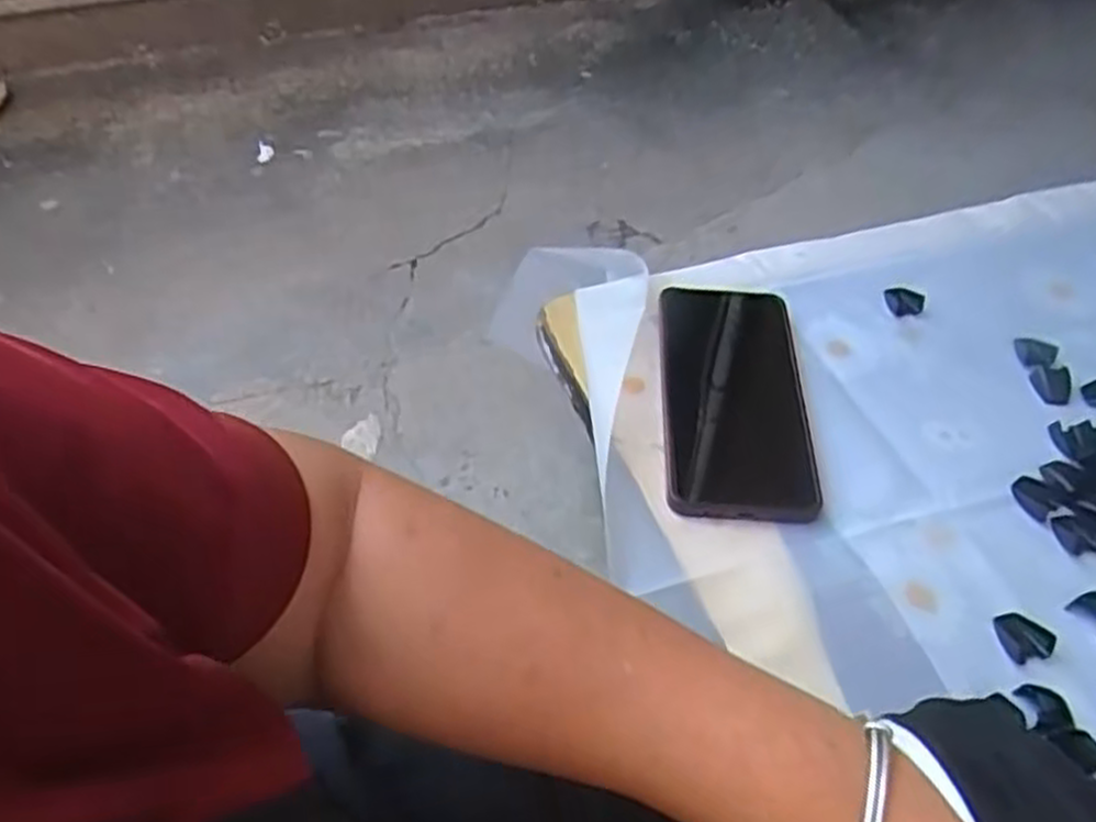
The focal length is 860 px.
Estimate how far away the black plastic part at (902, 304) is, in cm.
54.6
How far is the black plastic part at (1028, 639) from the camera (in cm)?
39.2
